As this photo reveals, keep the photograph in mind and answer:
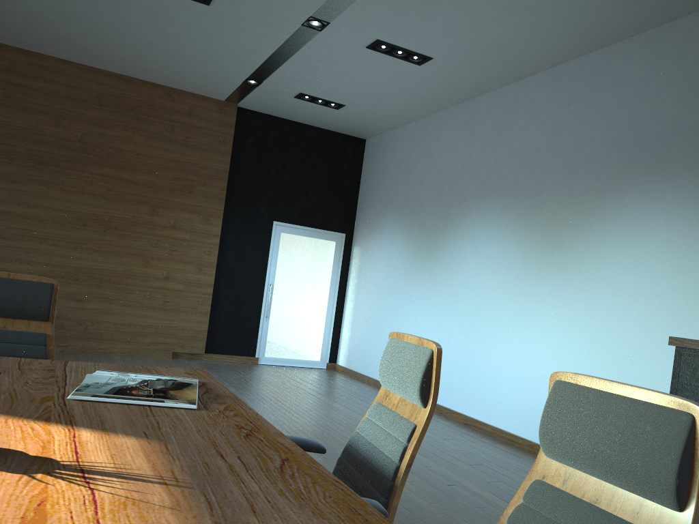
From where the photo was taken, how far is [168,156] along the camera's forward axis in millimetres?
8296

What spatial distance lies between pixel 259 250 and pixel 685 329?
19.8 feet

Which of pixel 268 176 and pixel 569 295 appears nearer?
pixel 569 295

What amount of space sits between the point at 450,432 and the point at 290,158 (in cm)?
502

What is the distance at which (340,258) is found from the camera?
9572mm

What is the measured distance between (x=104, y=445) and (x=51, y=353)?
161 centimetres

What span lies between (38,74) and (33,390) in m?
7.04

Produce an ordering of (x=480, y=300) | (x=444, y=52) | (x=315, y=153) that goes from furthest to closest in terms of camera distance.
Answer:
(x=315, y=153)
(x=480, y=300)
(x=444, y=52)

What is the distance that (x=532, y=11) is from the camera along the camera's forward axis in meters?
4.93

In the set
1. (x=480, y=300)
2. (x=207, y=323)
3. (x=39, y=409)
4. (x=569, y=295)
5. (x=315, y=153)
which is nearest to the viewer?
(x=39, y=409)

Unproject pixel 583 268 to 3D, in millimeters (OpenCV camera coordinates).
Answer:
(2053, -188, 5309)

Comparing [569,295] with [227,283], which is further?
[227,283]

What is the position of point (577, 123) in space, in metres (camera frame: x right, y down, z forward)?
(2.11, -1.53, 5.58)

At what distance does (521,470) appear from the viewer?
488 centimetres

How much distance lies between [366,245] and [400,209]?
3.41ft

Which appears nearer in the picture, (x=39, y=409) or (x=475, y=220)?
(x=39, y=409)

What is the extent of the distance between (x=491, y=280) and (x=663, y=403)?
5335mm

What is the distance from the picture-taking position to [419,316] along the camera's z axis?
761cm

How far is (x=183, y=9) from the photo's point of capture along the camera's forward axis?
5761 mm

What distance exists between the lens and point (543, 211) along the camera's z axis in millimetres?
5849

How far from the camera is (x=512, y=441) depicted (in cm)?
579

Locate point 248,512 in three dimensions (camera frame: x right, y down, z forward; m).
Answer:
(-0.19, 0.42, 1.15)

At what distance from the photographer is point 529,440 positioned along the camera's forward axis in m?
5.62
